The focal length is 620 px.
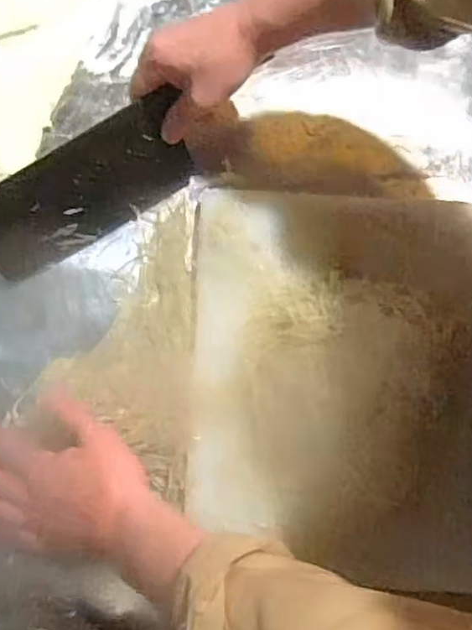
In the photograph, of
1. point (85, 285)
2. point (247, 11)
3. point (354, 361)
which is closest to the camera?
point (247, 11)

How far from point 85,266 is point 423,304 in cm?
31.8

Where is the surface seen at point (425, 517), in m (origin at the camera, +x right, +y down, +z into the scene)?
(0.154, 0.165, 0.527)

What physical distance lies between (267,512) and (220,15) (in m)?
0.407

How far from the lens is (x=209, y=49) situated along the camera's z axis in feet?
1.601

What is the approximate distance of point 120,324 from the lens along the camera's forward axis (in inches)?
22.94

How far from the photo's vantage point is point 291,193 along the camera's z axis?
0.598 metres

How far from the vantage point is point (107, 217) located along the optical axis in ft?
1.961

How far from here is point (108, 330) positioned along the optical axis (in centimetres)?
58.1

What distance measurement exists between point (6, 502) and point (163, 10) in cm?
51.7

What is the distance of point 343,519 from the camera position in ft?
1.731

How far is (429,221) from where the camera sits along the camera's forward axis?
0.605 m

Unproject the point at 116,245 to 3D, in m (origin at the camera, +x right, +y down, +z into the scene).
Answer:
(-0.117, -0.069, 0.601)

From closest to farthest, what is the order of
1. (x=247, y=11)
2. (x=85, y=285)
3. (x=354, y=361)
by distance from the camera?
(x=247, y=11) → (x=354, y=361) → (x=85, y=285)

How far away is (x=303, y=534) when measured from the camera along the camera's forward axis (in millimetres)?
526

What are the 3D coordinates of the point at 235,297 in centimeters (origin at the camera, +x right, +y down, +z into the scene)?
(-0.1, -1.7, 58.6)

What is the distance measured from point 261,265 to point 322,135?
15.9 cm

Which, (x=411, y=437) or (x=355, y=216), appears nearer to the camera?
(x=411, y=437)

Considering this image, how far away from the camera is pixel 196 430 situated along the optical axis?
547mm

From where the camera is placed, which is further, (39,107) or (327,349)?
(39,107)

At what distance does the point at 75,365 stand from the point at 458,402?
1.092 feet

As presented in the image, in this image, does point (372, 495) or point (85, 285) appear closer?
point (372, 495)

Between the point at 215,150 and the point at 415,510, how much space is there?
37.4 centimetres
